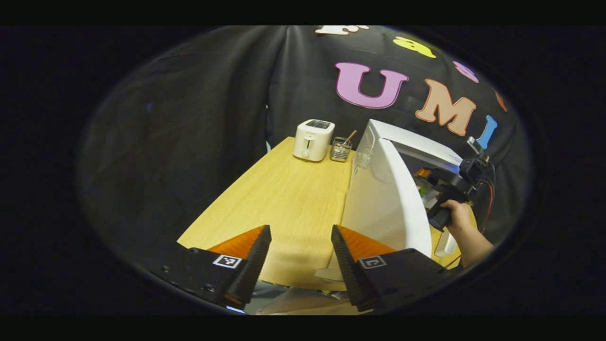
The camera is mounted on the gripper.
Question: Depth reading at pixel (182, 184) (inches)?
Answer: 17.4 inches

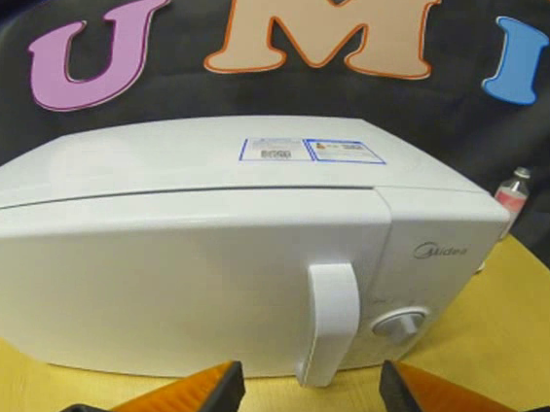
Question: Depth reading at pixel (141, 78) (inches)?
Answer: 17.8 inches

